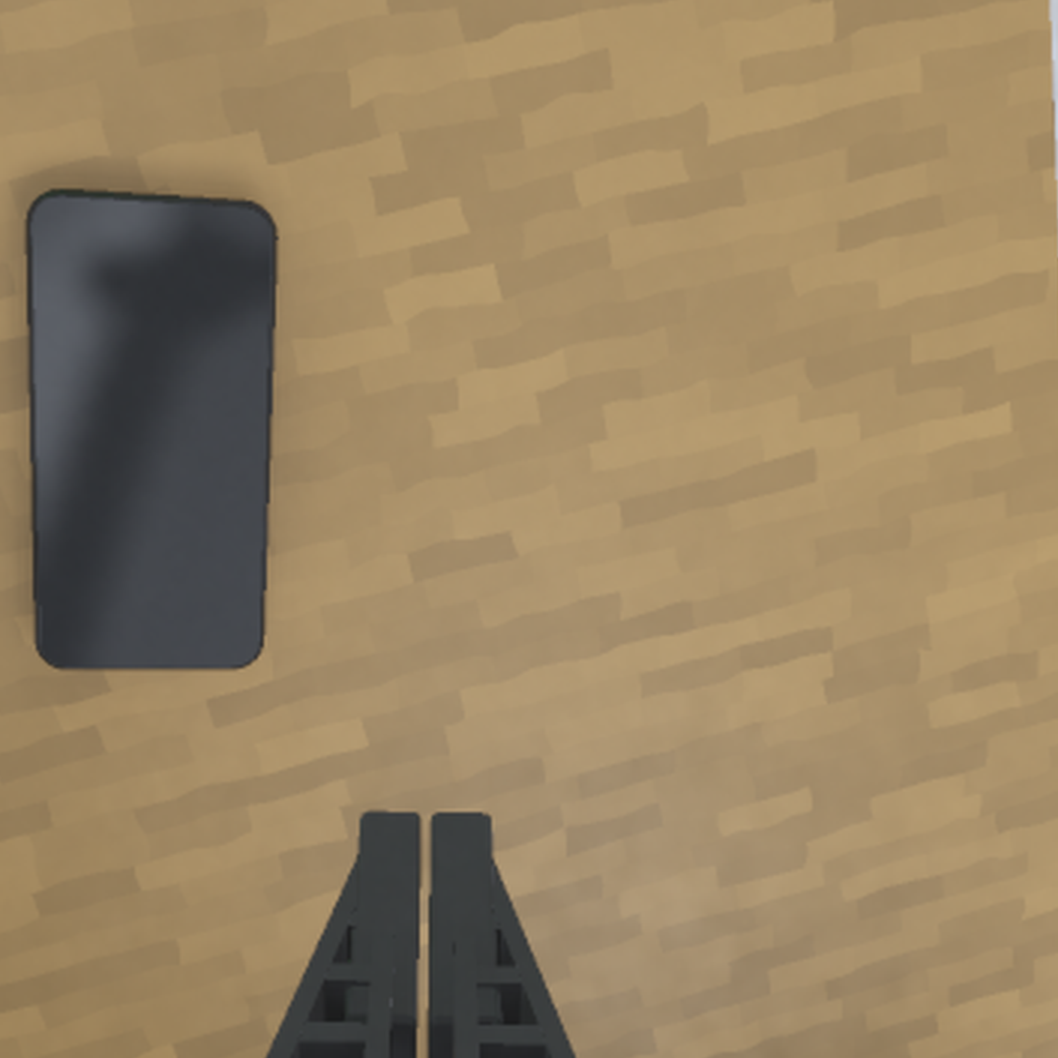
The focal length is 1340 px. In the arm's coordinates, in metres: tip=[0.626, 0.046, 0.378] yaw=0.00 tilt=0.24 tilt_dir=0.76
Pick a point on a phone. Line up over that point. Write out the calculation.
Phone: at (151, 427)
Going straight down, the gripper lands at: (274, 370)
Gap right in the picture ≈ -0.038 m
Gap up in the picture ≈ -0.015 m
Picture right, in the arm's axes = (cos(yaw), sin(yaw)) = (cos(0.00), sin(0.00)) = (1.000, 0.000)
Picture up, in the arm's axes = (-sin(yaw), cos(yaw)) = (0.000, 1.000)
Move = gap right × picture right + gap up × picture up = -0.038 × (1.000, 0.000) + (-0.015) × (0.000, 1.000) = (-0.038, -0.015) m
Goal = tip + move = (0.626, 0.046) + (-0.038, -0.015) = (0.588, 0.031) m
Distance to move = √((-0.038)² + (-0.015)²) = 0.041 m
Lined up before the move (within 0.02 m)? 0.041 ≥ 0.02, so no
